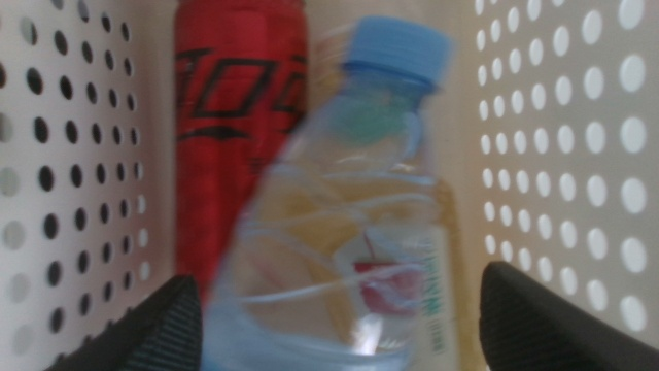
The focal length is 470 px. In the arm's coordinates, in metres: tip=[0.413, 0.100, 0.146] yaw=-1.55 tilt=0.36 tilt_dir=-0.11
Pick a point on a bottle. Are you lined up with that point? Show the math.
Bottle: pixel (312, 309)
Going straight down, the gripper lands at: (334, 268)
Gap right in the picture ≈ -0.008 m
Gap up in the picture ≈ -0.014 m
Picture right, in the arm's axes = (cos(yaw), sin(yaw)) = (cos(-1.55), sin(-1.55)) = (0.021, -1.000)
Picture up, in the arm's axes = (-sin(yaw), cos(yaw)) = (1.000, 0.021)
Move = gap right × picture right + gap up × picture up = -0.008 × (0.021, -1.000) + (-0.014) × (1.000, 0.021) = (-0.014, 0.008) m
Goal = tip + move = (0.413, 0.100) + (-0.014, 0.008) = (0.399, 0.108) m
Distance to move = √((-0.014)² + 0.008²) = 0.016 m
Lined up (within 0.02 m)? 0.016 < 0.02, so yes
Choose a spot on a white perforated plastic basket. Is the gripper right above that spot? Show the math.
White perforated plastic basket: pixel (88, 87)
Going straight down, the gripper lands at: (334, 268)
Gap right in the picture ≈ -0.082 m
Gap up in the picture ≈ 0.067 m
Picture right, in the arm's axes = (cos(yaw), sin(yaw)) = (cos(-1.55), sin(-1.55)) = (0.021, -1.000)
Picture up, in the arm's axes = (-sin(yaw), cos(yaw)) = (1.000, 0.021)
Move = gap right × picture right + gap up × picture up = -0.082 × (0.021, -1.000) + 0.067 × (1.000, 0.021) = (0.065, 0.083) m
Goal = tip + move = (0.413, 0.100) + (0.065, 0.083) = (0.478, 0.183) m
Distance to move = √(0.065² + 0.083²) = 0.105 m
Lined up (within 0.02 m)? 0.105 ≥ 0.02, so no
